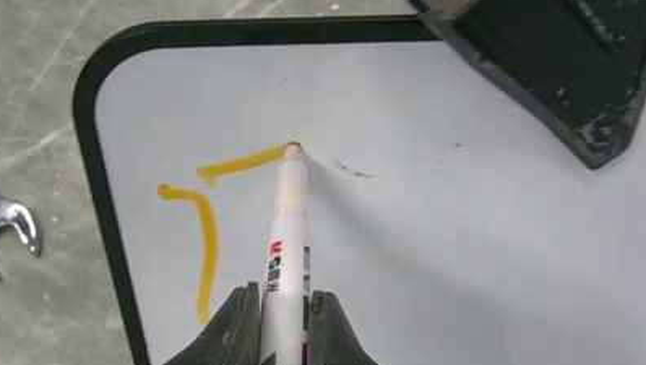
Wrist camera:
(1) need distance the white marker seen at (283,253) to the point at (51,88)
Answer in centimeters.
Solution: That's roughly 32 centimeters.
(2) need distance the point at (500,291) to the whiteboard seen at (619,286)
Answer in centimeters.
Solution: That's roughly 4 centimeters.
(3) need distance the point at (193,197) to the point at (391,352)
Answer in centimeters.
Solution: That's roughly 9 centimeters.
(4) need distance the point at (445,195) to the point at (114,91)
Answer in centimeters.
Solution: That's roughly 9 centimeters.
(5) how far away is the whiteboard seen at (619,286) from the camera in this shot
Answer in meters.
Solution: It's roughly 0.22 meters from the lens.
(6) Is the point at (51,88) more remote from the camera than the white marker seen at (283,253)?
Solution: Yes
